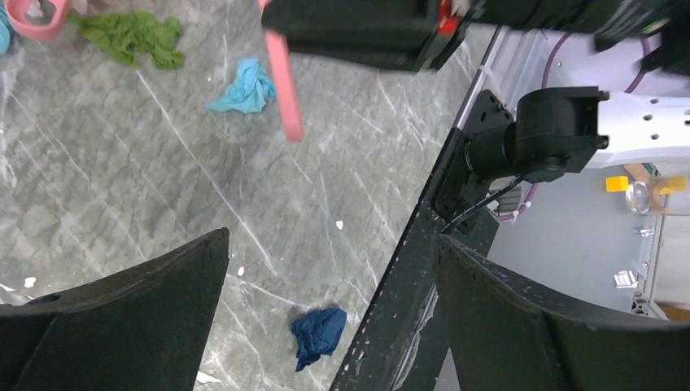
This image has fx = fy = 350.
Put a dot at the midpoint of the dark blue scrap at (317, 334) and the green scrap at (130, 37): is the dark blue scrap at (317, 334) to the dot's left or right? Right
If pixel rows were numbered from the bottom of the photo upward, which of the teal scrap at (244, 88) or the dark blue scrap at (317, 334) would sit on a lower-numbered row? The dark blue scrap
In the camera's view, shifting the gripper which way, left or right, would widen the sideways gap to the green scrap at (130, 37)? Right
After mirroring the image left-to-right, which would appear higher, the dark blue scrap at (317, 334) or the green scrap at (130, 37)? The green scrap
